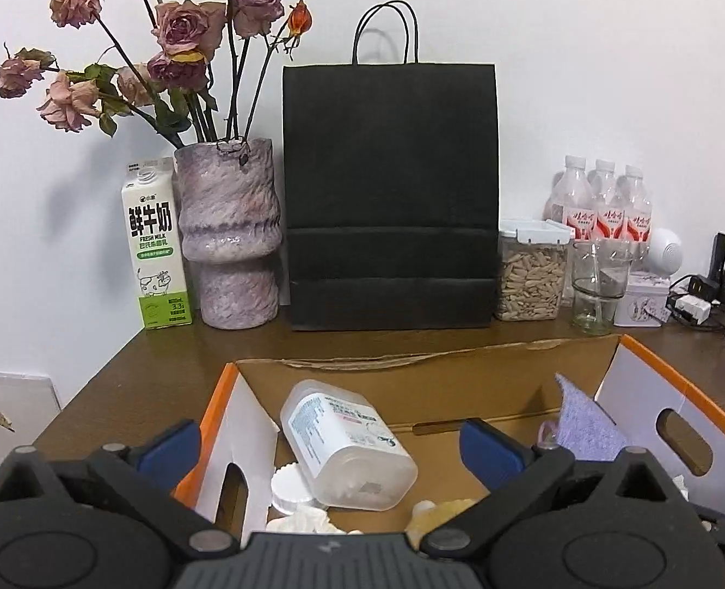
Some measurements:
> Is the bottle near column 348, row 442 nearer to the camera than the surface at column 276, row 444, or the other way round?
The bottle near column 348, row 442
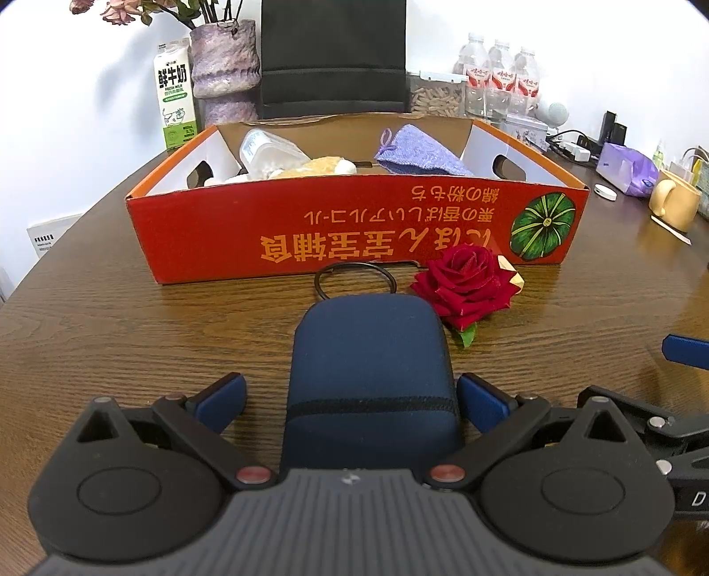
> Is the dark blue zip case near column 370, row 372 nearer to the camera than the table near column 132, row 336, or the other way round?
The dark blue zip case
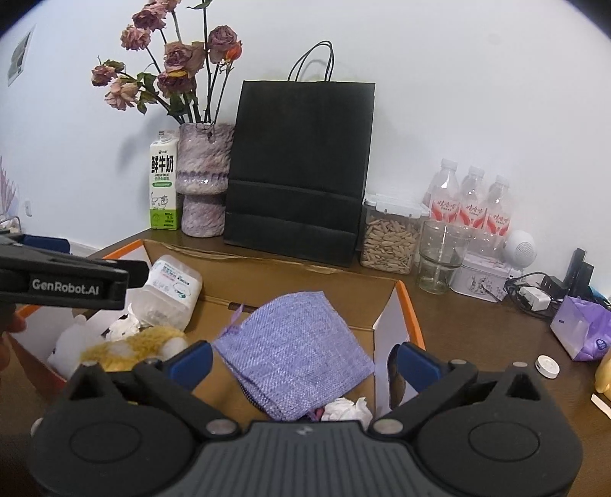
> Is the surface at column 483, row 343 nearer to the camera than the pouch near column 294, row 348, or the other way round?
The pouch near column 294, row 348
